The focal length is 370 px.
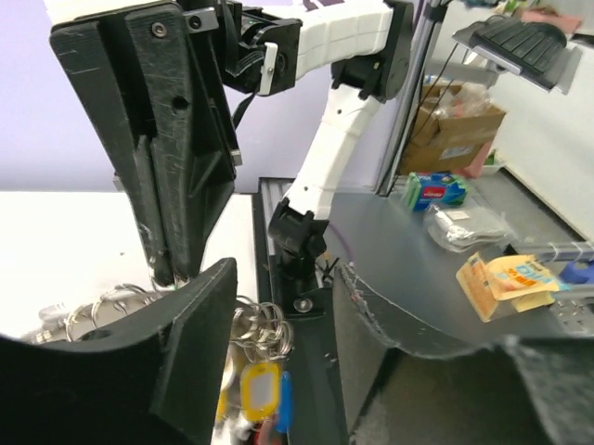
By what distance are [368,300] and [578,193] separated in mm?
2745

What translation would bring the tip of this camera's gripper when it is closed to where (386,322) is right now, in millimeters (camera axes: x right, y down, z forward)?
(26, 5, -64)

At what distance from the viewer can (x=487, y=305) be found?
0.608m

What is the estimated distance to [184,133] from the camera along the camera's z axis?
0.168 metres

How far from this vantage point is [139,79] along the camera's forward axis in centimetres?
17.3

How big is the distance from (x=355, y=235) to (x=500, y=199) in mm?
2181

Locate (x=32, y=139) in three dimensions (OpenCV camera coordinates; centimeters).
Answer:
(-53.9, -17.9, 74.0)

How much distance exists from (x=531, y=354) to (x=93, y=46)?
193 mm

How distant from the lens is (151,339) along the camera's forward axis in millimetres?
71

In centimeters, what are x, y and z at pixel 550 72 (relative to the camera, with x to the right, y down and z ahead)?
(39.7, -23.9, 56.0)

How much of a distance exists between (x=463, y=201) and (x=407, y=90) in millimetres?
293

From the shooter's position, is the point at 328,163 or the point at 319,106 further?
the point at 319,106

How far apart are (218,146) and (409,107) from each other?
0.641 m

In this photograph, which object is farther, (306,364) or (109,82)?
(306,364)

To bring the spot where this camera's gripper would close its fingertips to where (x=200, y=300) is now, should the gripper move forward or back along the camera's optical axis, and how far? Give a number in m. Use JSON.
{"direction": "back", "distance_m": 0.048}

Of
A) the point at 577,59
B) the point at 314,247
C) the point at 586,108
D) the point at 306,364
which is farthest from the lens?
the point at 586,108

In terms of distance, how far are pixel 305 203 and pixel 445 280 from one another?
339 mm

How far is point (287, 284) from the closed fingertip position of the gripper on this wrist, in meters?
0.489

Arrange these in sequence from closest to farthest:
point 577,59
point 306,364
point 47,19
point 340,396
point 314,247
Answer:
1. point 340,396
2. point 306,364
3. point 314,247
4. point 47,19
5. point 577,59

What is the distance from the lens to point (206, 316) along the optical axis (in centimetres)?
10.9

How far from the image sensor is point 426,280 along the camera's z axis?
2.258 feet

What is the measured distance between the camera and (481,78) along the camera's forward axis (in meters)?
0.766

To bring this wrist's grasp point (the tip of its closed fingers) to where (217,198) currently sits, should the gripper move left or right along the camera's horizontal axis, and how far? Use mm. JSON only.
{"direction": "left", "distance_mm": 39}

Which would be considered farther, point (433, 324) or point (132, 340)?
point (433, 324)

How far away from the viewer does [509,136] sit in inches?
108.97

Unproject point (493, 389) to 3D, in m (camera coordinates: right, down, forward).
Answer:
(0.020, 0.016, 0.036)

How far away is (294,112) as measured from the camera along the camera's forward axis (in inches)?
30.77
